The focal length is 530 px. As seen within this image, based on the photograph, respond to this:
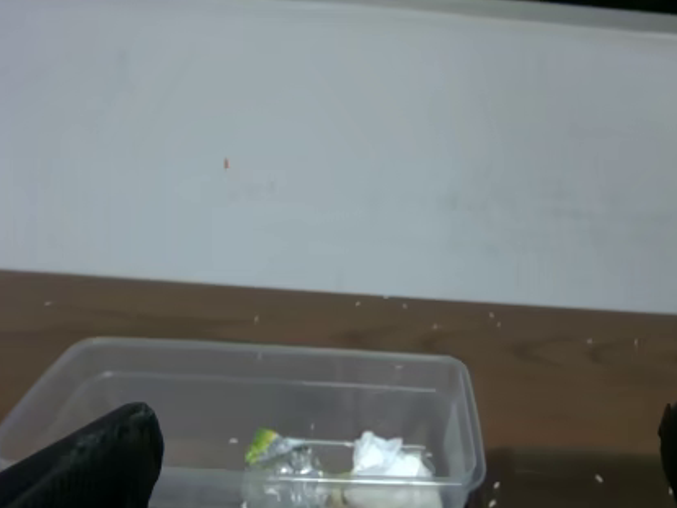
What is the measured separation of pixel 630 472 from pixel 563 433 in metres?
0.07

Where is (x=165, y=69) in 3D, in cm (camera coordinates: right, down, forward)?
(-19.0, -20.7, 61.8)

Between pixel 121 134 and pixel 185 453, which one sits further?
pixel 121 134

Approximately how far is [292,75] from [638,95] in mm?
394

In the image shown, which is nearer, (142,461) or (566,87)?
(142,461)

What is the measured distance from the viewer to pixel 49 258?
2.461ft

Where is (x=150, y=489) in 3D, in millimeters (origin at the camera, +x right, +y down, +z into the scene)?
(-33, 42, 100)

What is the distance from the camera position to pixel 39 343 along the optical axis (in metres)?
0.62

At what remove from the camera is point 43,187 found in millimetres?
705

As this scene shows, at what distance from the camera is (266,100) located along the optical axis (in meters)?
0.62

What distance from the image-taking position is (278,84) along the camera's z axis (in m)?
0.61

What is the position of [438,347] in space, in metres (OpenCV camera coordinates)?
(0.117, 0.108, 0.613)

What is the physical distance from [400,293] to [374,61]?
299mm

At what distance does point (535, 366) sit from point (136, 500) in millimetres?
556

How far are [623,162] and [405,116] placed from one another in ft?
0.89

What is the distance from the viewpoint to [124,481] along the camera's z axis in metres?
0.09

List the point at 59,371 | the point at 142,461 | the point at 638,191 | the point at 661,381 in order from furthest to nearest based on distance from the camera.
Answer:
the point at 638,191
the point at 661,381
the point at 59,371
the point at 142,461

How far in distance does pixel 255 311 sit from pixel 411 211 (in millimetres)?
229

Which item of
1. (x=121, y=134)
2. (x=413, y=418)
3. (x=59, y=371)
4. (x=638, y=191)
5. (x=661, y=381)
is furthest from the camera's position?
(x=121, y=134)

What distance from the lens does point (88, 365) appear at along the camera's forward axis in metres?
0.45

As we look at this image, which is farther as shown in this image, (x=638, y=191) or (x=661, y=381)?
(x=638, y=191)

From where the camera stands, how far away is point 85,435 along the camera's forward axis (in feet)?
0.27

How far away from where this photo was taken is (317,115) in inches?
24.34
